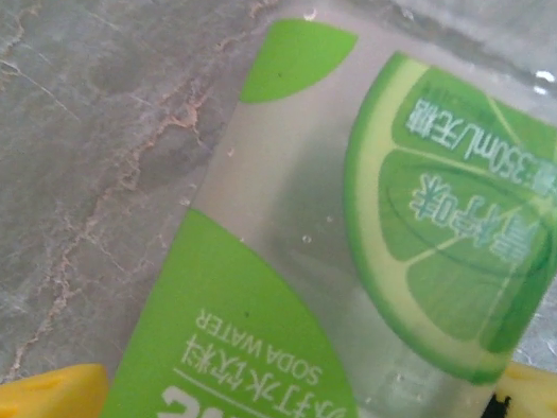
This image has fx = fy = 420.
Query: depth of the green-labelled bottle @ (361, 259)
Result: Around 5.6cm.
Query: Find the distance between the green-labelled bottle @ (361, 259) and the spot at (177, 343).
Result: Around 2.8cm.
Query: Depth to the spot at (477, 39), please.
Result: Around 10.7cm.
